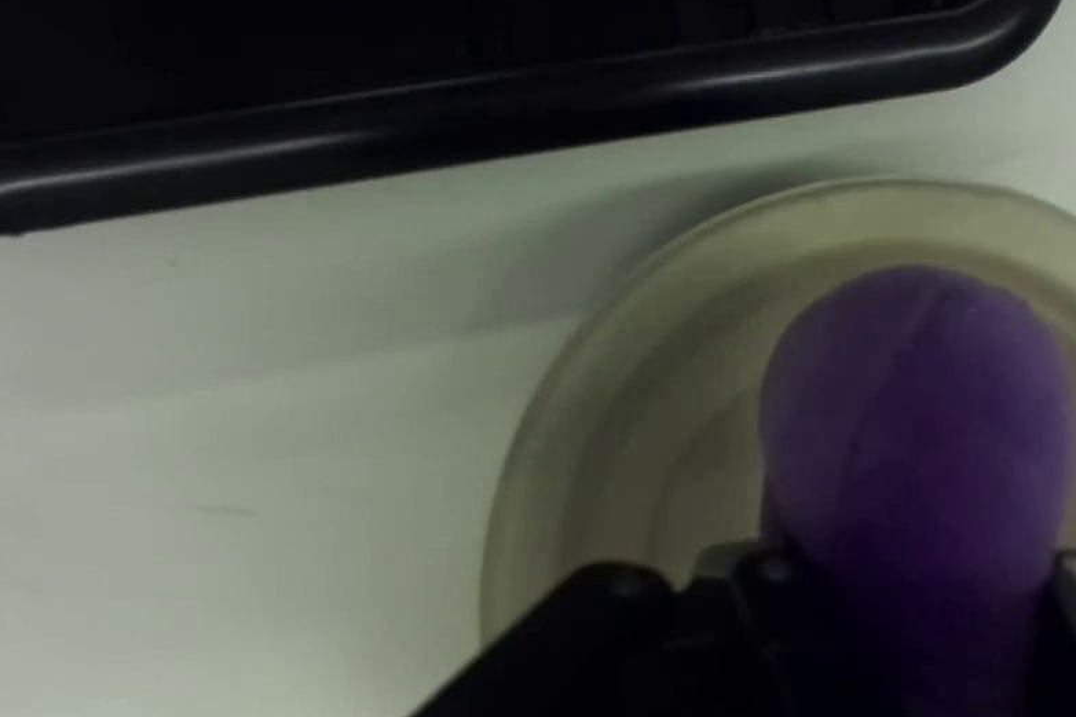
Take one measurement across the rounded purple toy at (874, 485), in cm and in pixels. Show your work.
Real size ~ 4.0 cm
Edges: (762, 457), (1058, 533)
Apparent size = sqrt((1058 - 762)**2 + (533 - 457)**2) = 306 px
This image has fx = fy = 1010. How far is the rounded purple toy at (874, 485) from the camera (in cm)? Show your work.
Depth = focal length * real size / apparent size = 1010 * 4.0 / 306 = 13.2 cm
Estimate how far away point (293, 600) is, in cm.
20.6
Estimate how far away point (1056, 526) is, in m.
0.131
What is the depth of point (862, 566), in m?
0.126
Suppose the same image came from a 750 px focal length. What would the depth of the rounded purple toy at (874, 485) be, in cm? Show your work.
Depth = focal length * real size / apparent size = 750 * 4.0 / 306 = 9.8 cm
